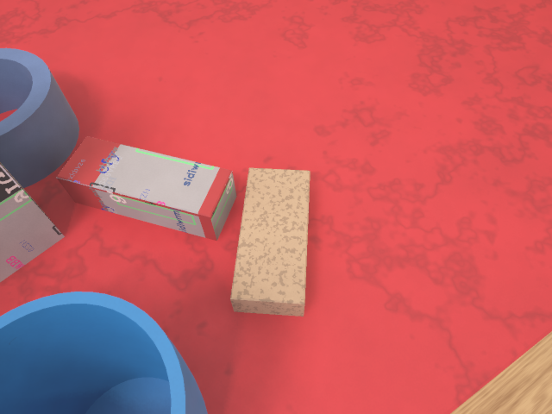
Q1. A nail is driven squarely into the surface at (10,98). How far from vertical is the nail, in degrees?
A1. 90 degrees

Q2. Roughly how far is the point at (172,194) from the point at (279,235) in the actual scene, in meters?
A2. 0.07 m

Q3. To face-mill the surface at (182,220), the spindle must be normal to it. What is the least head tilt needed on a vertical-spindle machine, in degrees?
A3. 90 degrees

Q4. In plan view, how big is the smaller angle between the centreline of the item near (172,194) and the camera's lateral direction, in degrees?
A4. 17 degrees

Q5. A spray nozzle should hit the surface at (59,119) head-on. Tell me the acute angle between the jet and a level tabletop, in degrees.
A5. 0 degrees

